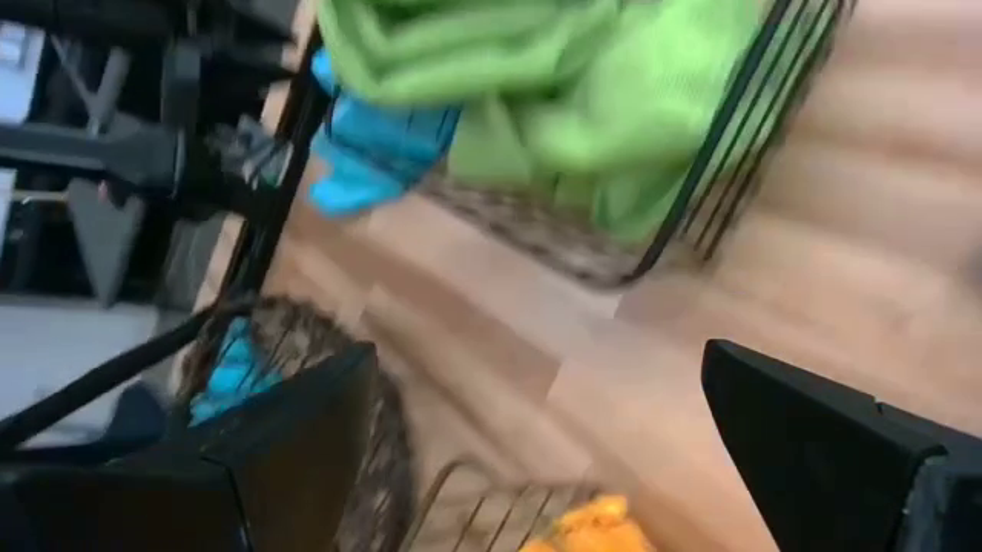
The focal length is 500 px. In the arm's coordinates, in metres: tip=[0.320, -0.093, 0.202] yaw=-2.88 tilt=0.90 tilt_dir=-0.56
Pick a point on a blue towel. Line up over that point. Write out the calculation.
Blue towel: pixel (373, 131)
Spot straight below the gripper: (781, 388)
Gap right in the image ≈ -0.245 m
Gap up in the image ≈ 0.202 m
Image right, in the arm's axes = (cos(yaw), sin(yaw)) = (cos(-2.88), sin(-2.88)) = (-0.966, -0.259)
Image up, in the arm's axes = (-sin(yaw), cos(yaw)) = (0.259, -0.966)
Move = gap right · image right + gap up · image up = -0.245 · (-0.966, -0.259) + 0.202 · (0.259, -0.966) = (0.289, -0.132) m
New position = tip + move = (0.320, -0.093) + (0.289, -0.132) = (0.609, -0.225) m
Length of the move = √(0.289² + (-0.132)²) = 0.318 m
Lined up to begin with (within 0.02 m)? 0.318 ≥ 0.02, so no
